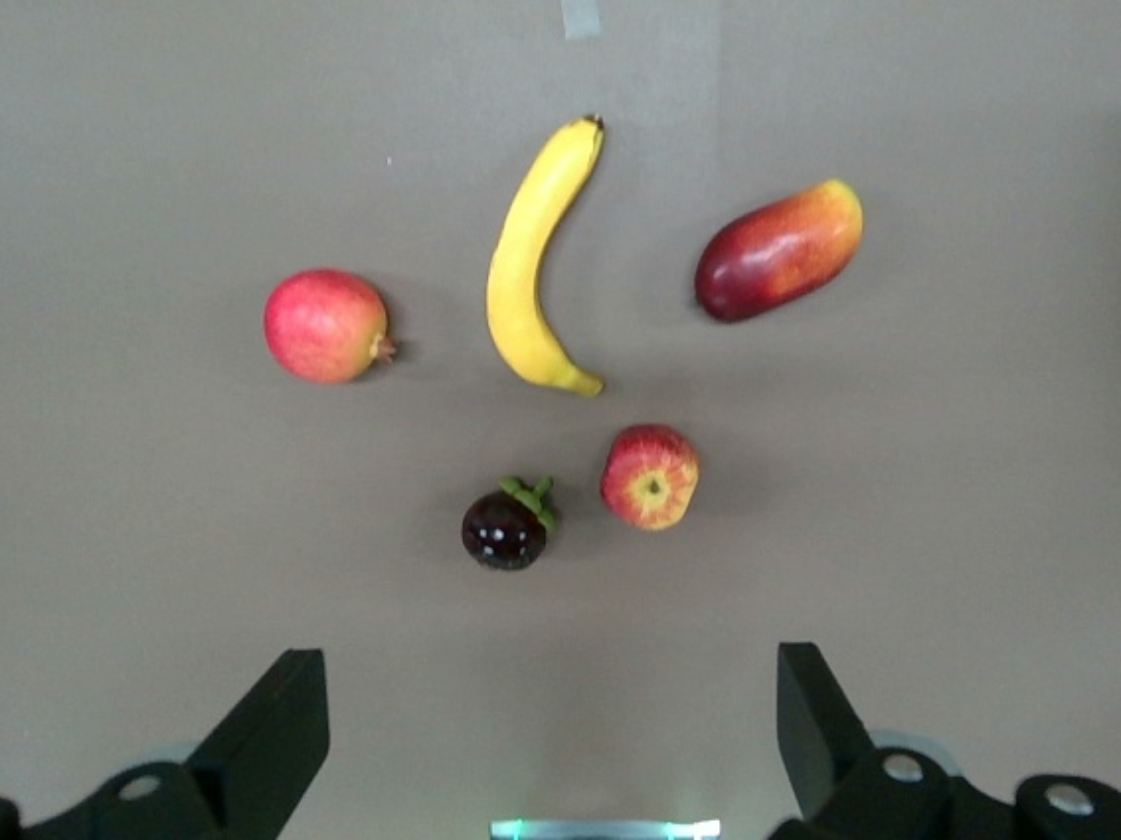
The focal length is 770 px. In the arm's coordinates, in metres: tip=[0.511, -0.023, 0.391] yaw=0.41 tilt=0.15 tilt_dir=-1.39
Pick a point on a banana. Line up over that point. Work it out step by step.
Banana: at (562, 168)
Spot straight below the gripper: (609, 330)
Error right in the picture ≈ -0.027 m
Error up in the picture ≈ 0.112 m
Picture right, in the arm's axes = (cos(yaw), sin(yaw)) = (cos(0.41), sin(0.41)) = (0.917, 0.399)
Picture up, in the arm's axes = (-sin(yaw), cos(yaw)) = (-0.399, 0.917)
Move = error right * picture right + error up * picture up = -0.027 * (0.917, 0.399) + 0.112 * (-0.399, 0.917) = (-0.069, 0.092) m
New position = tip + move = (0.511, -0.023) + (-0.069, 0.092) = (0.442, 0.069) m
Distance to move = sqrt((-0.069)^2 + 0.092^2) = 0.115 m
Lined up before moving (within 0.02 m)? 0.115 >= 0.02, so no
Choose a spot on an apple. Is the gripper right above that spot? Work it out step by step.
Apple: at (649, 479)
Spot straight below the gripper: (609, 330)
Error right in the picture ≈ 0.027 m
Error up in the picture ≈ -0.089 m
Picture right, in the arm's axes = (cos(yaw), sin(yaw)) = (cos(0.41), sin(0.41)) = (0.917, 0.399)
Picture up, in the arm's axes = (-sin(yaw), cos(yaw)) = (-0.399, 0.917)
Move = error right * picture right + error up * picture up = 0.027 * (0.917, 0.399) + (-0.089) * (-0.399, 0.917) = (0.060, -0.071) m
New position = tip + move = (0.511, -0.023) + (0.060, -0.071) = (0.571, -0.094) m
Distance to move = sqrt(0.060^2 + (-0.071)^2) = 0.093 m
Lined up (within 0.02 m)? 0.093 >= 0.02, so no
